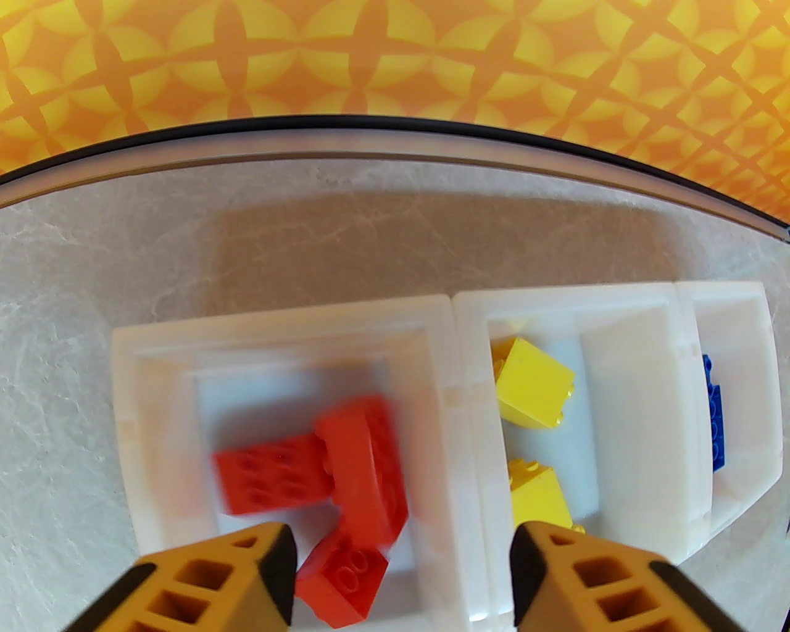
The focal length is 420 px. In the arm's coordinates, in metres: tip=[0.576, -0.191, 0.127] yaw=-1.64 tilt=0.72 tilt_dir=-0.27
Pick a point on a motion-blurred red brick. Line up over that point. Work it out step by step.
Motion-blurred red brick: at (363, 470)
Where the gripper would land: (340, 481)
Gap right in the image ~ 0.009 m
Gap up in the image ~ 0.005 m
Image right, in the arm's axes = (cos(yaw), sin(yaw)) = (cos(-1.64), sin(-1.64)) = (-0.069, -0.998)
Image up, in the arm's axes = (-sin(yaw), cos(yaw)) = (0.998, -0.069)
Move = gap right * image right + gap up * image up = 0.009 * (-0.069, -0.998) + 0.005 * (0.998, -0.069) = (0.004, -0.009) m
Goal = tip + move = (0.576, -0.191) + (0.004, -0.009) = (0.580, -0.200) m
Distance to move = sqrt(0.004**2 + (-0.009)**2) = 0.010 m
Lined up before the move (within 0.02 m)? 0.010 < 0.02, so yes
